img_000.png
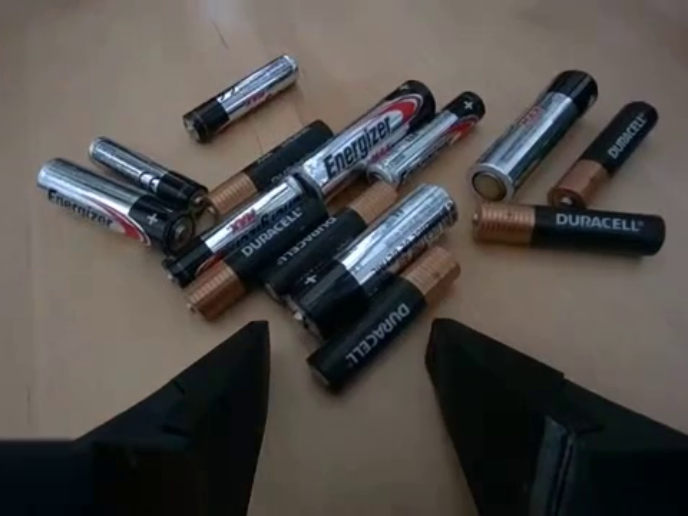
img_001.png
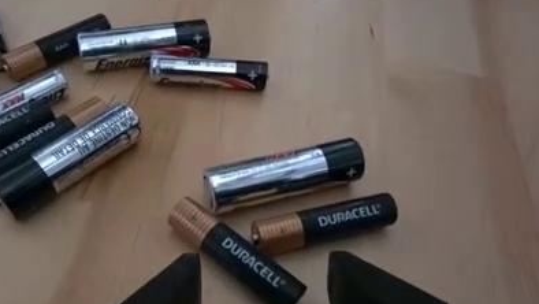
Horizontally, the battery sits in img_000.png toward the right.
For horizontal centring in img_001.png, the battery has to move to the right.
